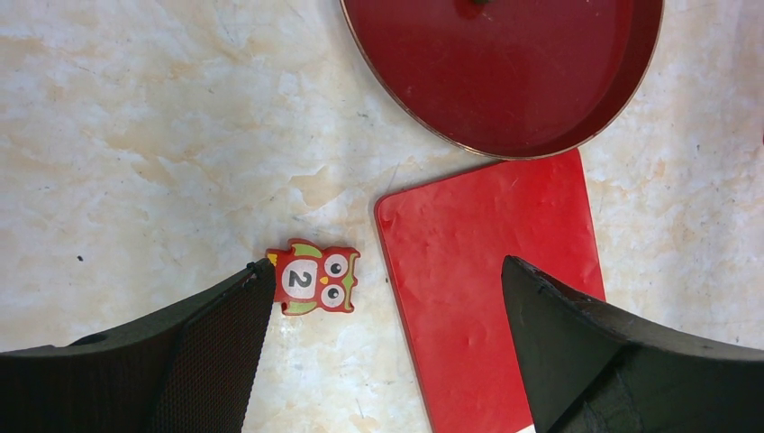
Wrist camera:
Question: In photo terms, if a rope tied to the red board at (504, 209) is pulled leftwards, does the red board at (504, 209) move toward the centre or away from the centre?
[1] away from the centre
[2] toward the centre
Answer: [2]

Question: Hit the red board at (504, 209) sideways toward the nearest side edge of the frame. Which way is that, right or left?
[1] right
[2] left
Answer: [1]

